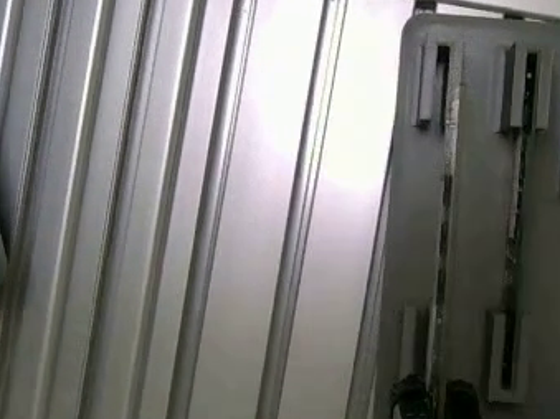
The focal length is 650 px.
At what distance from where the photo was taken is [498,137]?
0.265 meters

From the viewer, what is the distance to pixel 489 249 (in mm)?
264

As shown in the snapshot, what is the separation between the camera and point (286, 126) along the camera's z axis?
28.7 cm

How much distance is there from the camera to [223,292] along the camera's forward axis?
0.954ft

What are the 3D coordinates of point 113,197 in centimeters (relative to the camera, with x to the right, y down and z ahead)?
(-7.2, -0.5, 29.9)

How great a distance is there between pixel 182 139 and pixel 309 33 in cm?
7.2

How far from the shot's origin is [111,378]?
0.298 metres

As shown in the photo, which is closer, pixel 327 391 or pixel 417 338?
pixel 417 338

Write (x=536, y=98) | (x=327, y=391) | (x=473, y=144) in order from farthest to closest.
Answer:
(x=327, y=391) → (x=473, y=144) → (x=536, y=98)

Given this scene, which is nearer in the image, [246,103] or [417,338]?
[417,338]

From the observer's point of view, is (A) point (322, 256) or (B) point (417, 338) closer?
(B) point (417, 338)

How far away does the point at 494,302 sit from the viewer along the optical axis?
0.860ft

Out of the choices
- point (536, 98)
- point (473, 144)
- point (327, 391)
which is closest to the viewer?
point (536, 98)

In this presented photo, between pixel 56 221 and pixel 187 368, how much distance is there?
0.282ft

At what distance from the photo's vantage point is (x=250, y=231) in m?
0.289

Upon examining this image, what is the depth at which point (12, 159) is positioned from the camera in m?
0.304

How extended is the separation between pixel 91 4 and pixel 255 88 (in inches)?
3.17

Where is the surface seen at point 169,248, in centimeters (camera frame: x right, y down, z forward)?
(-4.7, 1.7, 29.4)

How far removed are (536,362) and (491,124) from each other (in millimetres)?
102

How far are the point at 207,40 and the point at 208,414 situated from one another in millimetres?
165

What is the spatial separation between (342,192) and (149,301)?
98 mm

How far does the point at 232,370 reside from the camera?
0.291 m

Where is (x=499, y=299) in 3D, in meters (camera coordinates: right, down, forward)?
(0.092, 0.038, 0.262)
